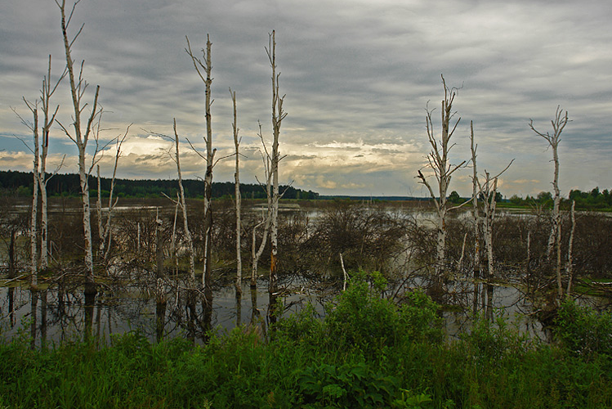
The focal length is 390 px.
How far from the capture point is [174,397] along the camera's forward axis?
497 centimetres

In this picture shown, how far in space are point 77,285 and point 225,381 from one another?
9307mm

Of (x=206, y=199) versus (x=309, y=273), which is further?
(x=309, y=273)

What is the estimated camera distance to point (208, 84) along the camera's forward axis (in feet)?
35.0

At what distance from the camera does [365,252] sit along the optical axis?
17202 mm

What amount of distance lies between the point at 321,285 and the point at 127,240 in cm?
1186

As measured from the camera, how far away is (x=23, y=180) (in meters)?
60.5

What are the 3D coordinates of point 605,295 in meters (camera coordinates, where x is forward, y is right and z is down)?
(11.48, 8.90, 2.71)

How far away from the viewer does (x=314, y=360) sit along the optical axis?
18.6 feet

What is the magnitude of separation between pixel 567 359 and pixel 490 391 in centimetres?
186

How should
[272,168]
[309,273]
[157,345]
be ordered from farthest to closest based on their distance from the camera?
1. [309,273]
2. [272,168]
3. [157,345]

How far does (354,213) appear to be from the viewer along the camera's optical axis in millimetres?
19802

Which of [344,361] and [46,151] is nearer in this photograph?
[344,361]

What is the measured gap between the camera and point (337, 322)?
6.74 metres

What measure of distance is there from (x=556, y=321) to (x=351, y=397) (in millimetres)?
5262

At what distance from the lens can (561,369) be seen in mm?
5482

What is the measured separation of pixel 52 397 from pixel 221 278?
988 centimetres

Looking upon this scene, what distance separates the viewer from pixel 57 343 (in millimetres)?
8159

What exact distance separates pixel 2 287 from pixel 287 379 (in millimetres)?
12263

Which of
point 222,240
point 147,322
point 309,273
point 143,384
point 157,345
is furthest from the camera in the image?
point 222,240

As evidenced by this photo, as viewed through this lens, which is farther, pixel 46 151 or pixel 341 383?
pixel 46 151

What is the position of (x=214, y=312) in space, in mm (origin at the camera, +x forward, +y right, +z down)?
(10859, -2511, 2979)

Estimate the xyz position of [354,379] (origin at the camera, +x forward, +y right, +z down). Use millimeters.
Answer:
(4897, 604, 2177)
